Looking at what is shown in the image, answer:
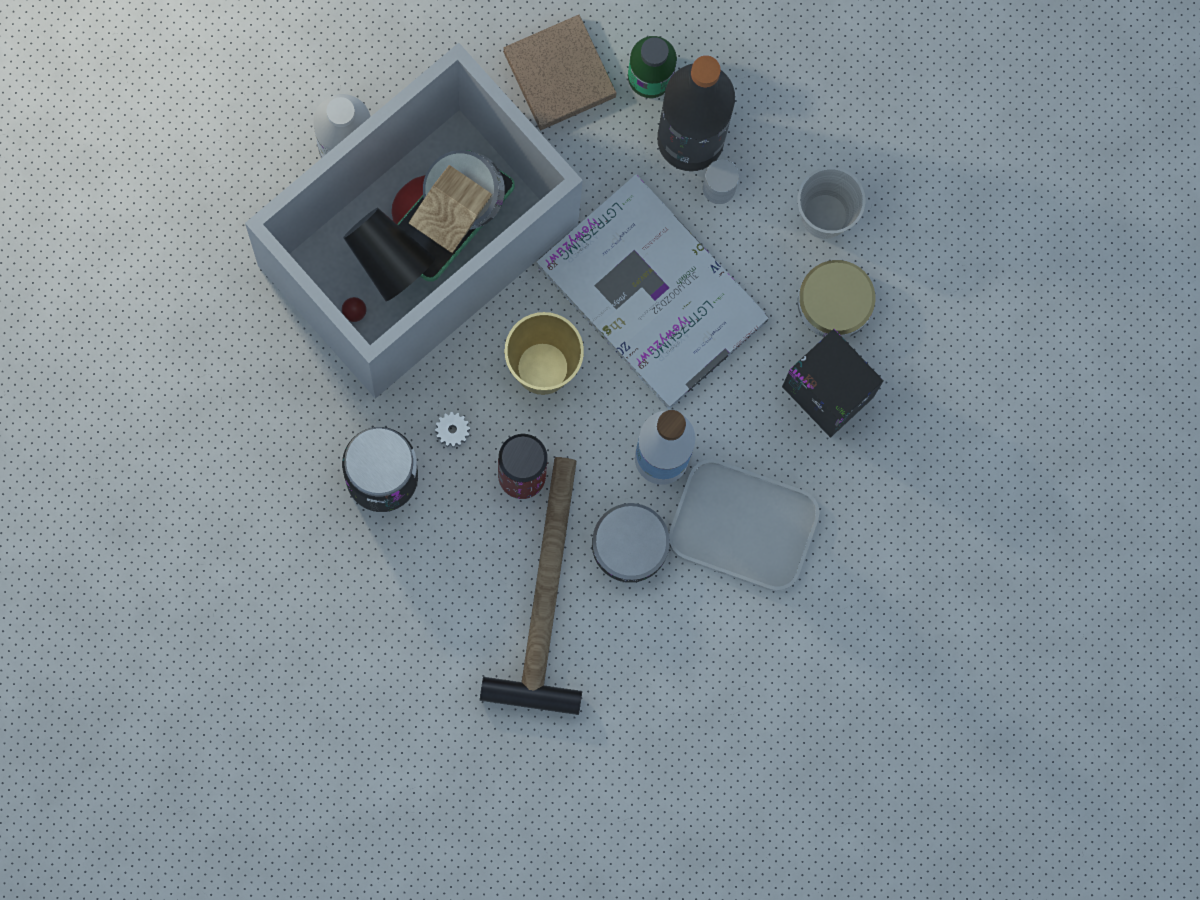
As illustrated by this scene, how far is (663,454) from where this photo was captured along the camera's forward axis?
12.879ft

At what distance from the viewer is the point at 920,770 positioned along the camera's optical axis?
13.257 feet

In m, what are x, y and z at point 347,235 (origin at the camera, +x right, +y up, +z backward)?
(-0.270, 0.230, -3.942)

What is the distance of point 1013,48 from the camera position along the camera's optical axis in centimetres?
417.2

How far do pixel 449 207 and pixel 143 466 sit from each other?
46.8 centimetres

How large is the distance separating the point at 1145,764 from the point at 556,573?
0.681 meters

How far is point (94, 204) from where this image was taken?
161.94 inches

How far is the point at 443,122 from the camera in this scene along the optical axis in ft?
13.557

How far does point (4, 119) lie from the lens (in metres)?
4.125

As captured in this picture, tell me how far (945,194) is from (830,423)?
31.2 centimetres

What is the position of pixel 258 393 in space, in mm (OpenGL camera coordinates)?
(-379, 63, -4085)

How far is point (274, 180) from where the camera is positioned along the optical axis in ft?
13.529

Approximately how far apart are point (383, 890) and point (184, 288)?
0.704 m

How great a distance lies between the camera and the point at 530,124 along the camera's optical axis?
3.916 meters
